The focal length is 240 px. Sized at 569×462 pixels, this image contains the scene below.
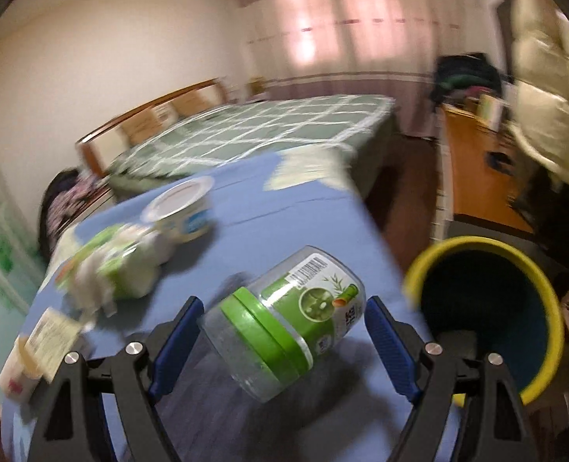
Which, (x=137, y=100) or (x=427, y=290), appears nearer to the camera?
(x=427, y=290)

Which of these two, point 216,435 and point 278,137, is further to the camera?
point 278,137

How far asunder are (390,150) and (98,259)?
2736 mm

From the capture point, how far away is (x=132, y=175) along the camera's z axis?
1.483 m

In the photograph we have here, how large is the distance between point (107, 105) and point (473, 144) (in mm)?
2957

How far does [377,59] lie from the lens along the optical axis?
2.115 metres

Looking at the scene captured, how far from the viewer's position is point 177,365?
7.8cm

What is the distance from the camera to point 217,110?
2363 millimetres

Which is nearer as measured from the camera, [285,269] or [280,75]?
[285,269]

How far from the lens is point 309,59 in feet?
8.272

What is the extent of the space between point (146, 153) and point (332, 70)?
2.362m

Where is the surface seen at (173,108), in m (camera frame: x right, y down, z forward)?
(-1.253, -1.401, 2.253)

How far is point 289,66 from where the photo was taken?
270.8 centimetres

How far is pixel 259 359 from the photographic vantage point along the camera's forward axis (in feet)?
0.280

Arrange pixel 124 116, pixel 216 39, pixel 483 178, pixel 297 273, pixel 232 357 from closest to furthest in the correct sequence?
pixel 232 357 < pixel 297 273 < pixel 483 178 < pixel 124 116 < pixel 216 39

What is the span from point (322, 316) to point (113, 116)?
9.000 feet

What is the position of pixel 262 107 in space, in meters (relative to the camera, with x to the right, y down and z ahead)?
(-0.216, -1.234, 2.174)

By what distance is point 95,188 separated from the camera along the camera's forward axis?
1618mm

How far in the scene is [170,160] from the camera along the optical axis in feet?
4.491

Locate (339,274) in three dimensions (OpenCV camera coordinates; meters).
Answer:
(0.026, 0.021, 0.111)

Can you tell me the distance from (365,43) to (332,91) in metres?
0.804

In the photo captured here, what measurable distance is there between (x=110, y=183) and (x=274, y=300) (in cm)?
227.9

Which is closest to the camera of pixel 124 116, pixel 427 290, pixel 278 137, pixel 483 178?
pixel 427 290
